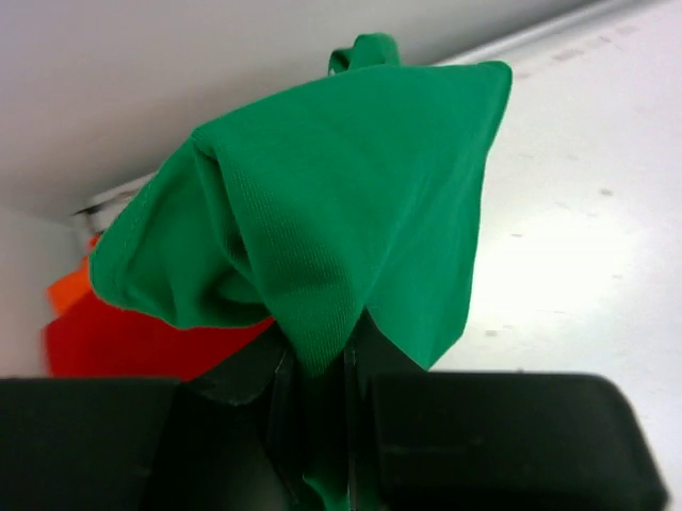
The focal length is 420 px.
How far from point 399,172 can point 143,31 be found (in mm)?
234

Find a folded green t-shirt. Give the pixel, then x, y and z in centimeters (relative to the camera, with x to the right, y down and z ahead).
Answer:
(330, 224), at (-0.3, -1.0, 10.9)

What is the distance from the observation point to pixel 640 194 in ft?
1.313

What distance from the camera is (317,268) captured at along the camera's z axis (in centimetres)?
10.2

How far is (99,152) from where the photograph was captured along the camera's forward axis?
0.372m

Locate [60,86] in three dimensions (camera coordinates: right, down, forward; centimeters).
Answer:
(-19.8, -12.2, 28.8)

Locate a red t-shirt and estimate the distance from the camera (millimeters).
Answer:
(139, 335), 328 millimeters

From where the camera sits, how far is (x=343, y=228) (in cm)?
11.2

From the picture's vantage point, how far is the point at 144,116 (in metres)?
0.349

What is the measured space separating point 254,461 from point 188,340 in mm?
293

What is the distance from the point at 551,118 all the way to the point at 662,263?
0.174 meters

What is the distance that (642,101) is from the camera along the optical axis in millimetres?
414

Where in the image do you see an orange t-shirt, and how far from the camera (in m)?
(66, 290), 0.397 m

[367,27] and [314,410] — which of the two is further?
[367,27]

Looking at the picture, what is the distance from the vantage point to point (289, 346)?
9.8 cm

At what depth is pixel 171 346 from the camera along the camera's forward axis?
326 mm

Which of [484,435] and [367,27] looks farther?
[367,27]

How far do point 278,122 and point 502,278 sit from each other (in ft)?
1.075

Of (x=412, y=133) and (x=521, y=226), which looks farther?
(x=521, y=226)

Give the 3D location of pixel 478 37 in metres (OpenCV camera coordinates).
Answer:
(0.137, -0.227, 0.421)
